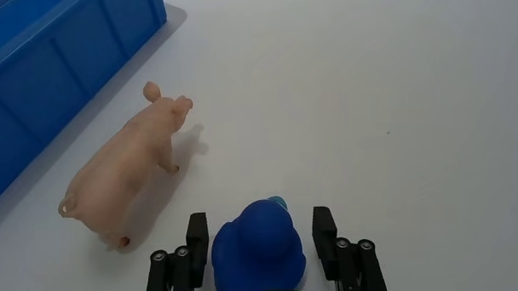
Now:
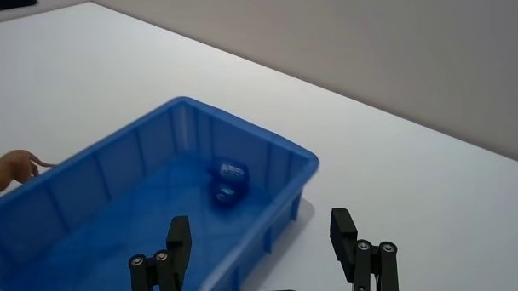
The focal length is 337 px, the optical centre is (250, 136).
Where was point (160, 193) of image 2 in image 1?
[10, 29]
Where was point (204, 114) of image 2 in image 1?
out of view
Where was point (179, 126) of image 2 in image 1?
out of view
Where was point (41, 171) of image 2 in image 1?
out of view
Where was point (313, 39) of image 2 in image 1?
out of view
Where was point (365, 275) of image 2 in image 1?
on the gripper
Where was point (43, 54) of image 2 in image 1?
out of view
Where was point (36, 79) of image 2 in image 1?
out of view
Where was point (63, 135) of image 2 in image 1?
out of view
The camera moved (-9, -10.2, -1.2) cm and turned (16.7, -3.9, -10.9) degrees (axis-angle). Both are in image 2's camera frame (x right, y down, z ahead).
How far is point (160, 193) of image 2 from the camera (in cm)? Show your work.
Match in image 1: (10, 29)
Lens distortion: small
Corrected for the turn = (10, 29) rotated by (-16.7, 3.9, 10.9) degrees = (69, 96)
Shift in y = 96 − 193 = -97 px
Pixels from centre = 96 − 136 = -40 px
Depth = (focal length × move down − pixels from centre × move ahead) / shift = (337 × (-10.2) − (-40) × (-1.2)) / (-97) = (-3437.4 − 48) / (-97) = -3485.4 / (-97) = 35.9 cm
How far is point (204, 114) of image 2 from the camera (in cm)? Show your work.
Match in image 1: out of view, so can't triangulate
Depth by eye ≈ 36.1 cm
